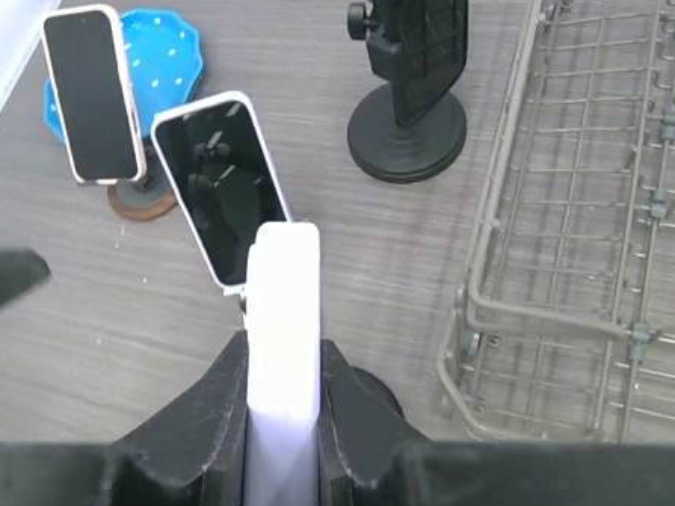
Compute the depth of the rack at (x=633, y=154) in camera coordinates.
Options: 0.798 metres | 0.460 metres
0.460 metres

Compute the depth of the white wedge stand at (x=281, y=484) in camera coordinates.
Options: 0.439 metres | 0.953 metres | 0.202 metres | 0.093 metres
0.093 metres

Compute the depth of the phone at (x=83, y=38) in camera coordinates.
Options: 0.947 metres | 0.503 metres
0.503 metres

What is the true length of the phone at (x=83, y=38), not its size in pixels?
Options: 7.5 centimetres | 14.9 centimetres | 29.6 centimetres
14.9 centimetres

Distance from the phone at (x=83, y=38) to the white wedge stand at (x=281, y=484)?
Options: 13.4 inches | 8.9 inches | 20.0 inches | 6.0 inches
20.0 inches

